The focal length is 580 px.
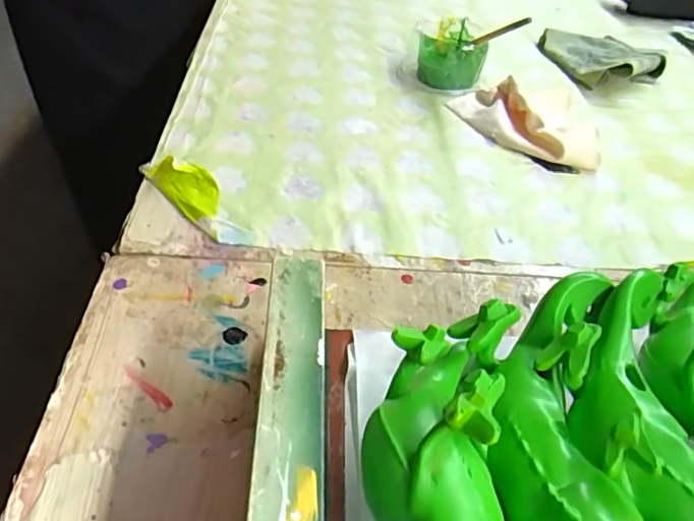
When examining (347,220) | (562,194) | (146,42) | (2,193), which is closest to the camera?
(347,220)

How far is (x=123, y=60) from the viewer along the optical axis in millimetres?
539

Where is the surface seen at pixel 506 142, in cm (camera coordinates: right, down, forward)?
(10.2, -7.6, 37.3)

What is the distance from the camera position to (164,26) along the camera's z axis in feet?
1.749

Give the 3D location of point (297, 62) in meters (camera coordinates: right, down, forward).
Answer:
(-0.037, -0.147, 0.430)

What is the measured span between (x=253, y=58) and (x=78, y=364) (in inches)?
11.26

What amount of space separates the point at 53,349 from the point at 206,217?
3.093 ft

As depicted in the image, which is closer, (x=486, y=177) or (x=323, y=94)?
(x=486, y=177)

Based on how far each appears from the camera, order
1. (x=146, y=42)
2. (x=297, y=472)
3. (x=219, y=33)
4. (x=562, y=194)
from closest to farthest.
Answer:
(x=297, y=472) → (x=562, y=194) → (x=219, y=33) → (x=146, y=42)

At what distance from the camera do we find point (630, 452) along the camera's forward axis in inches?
6.02

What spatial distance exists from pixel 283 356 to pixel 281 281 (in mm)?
31

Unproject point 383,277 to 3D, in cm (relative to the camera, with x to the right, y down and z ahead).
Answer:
(1.7, 0.8, 27.4)

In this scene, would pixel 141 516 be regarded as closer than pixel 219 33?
Yes

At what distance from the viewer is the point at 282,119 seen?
365 mm

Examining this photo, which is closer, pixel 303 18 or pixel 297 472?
pixel 297 472

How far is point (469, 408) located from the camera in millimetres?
146

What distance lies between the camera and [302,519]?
0.133 meters

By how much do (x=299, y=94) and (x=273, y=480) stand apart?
30.2 cm

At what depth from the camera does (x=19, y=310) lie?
112.0 cm

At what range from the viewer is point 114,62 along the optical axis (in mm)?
538

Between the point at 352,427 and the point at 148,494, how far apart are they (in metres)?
0.070

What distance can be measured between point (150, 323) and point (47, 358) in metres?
0.964

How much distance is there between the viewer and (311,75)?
41.6 cm
